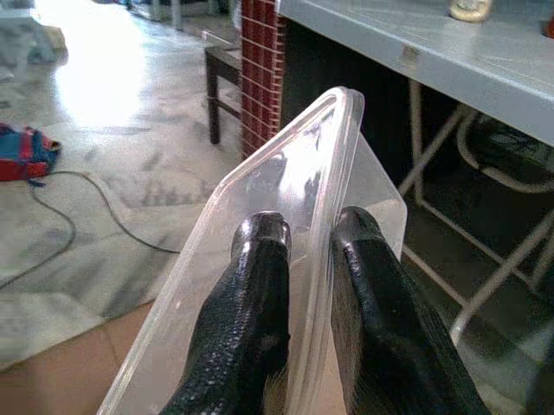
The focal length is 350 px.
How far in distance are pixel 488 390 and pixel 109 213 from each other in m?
1.170

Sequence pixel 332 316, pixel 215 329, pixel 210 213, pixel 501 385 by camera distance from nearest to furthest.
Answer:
pixel 215 329, pixel 332 316, pixel 210 213, pixel 501 385

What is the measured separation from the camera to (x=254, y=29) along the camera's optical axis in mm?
821

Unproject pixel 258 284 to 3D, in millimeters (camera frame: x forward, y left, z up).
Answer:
(67, 4, -15)

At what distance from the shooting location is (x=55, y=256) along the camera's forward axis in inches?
39.59

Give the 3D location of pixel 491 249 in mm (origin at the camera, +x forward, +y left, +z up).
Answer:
(1016, -620, -135)

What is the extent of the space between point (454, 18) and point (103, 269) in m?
1.016

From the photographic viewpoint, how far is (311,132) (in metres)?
0.132

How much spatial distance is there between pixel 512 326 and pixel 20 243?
140.3cm

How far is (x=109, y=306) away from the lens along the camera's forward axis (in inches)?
35.60

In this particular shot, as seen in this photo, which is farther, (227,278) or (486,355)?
(486,355)

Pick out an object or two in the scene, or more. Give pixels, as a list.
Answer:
- clear plastic container (286, 181)

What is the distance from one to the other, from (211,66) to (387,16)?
2.825 ft

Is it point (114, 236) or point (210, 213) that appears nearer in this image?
point (210, 213)

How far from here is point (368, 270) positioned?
69 millimetres

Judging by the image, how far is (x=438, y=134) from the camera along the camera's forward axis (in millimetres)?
889

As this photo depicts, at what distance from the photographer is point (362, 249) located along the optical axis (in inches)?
2.96

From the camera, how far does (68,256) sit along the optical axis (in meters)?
1.009
